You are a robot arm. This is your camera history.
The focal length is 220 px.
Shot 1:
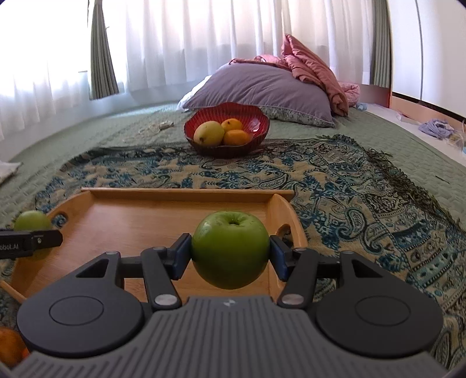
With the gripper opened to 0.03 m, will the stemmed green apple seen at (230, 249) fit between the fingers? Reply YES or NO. NO
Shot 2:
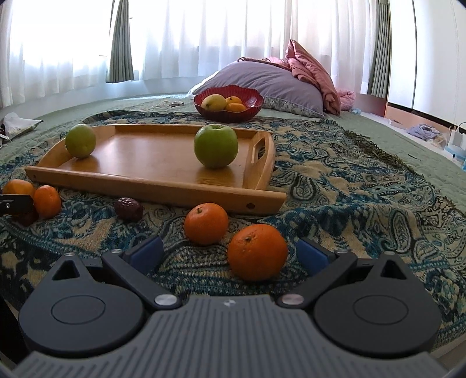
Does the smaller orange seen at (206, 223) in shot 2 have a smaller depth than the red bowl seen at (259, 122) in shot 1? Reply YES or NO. YES
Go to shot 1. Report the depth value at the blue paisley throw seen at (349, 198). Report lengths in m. 0.308
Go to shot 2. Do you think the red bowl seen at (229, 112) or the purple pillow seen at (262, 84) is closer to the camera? red bowl
